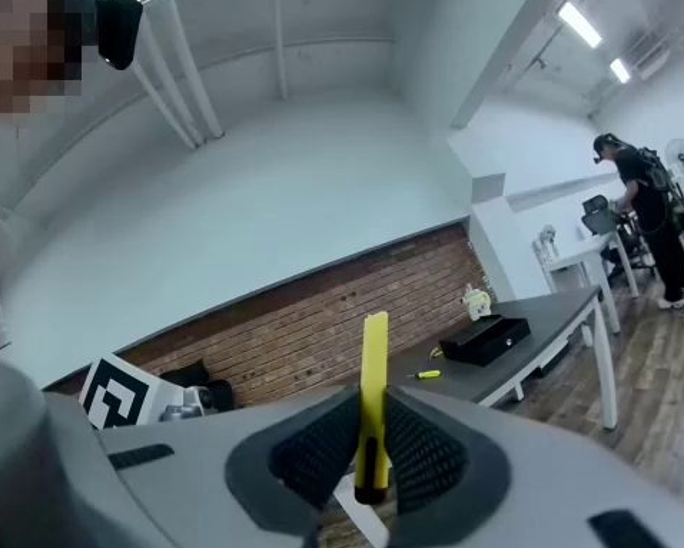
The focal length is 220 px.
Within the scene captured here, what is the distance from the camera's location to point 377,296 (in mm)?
1392

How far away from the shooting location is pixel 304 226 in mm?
1344

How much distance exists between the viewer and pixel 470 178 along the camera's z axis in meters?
1.308

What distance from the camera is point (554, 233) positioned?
1.454 m

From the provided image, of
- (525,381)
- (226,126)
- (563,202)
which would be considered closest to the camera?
(525,381)

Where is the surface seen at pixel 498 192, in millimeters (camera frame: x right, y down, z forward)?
(1248, -683, 1426)

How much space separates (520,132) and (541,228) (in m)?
1.278

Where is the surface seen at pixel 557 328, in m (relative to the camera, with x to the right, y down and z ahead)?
(0.664, 0.167, 0.467)

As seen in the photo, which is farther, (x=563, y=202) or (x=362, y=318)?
(x=563, y=202)

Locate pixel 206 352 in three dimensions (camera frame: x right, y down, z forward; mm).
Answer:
(-877, 491, 1246)

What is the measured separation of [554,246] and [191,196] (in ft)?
10.237

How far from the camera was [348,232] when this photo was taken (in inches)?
53.24

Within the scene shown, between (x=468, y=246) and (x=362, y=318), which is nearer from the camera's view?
(x=362, y=318)

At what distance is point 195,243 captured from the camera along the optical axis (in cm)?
128.2

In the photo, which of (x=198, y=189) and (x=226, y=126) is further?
(x=226, y=126)

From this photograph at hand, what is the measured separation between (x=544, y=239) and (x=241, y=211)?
2.594 metres

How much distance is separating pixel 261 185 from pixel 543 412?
234.2cm

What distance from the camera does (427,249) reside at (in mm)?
1498

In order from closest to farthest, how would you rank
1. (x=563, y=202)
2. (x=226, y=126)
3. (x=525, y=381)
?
1. (x=525, y=381)
2. (x=226, y=126)
3. (x=563, y=202)

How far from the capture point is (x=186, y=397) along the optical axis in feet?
0.472

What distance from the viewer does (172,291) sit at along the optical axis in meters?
1.199

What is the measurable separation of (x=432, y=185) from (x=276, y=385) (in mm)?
1766

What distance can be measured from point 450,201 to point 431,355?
1187mm
